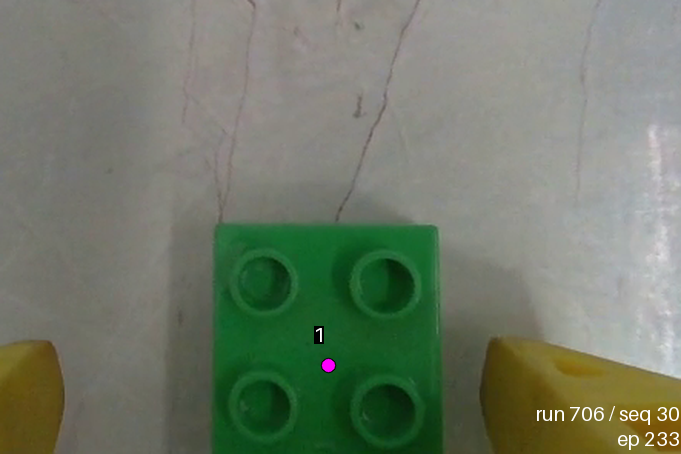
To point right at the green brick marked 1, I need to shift 0.3 inches right and 0.4 inches up.
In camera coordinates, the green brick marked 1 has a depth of 3.2 inches.
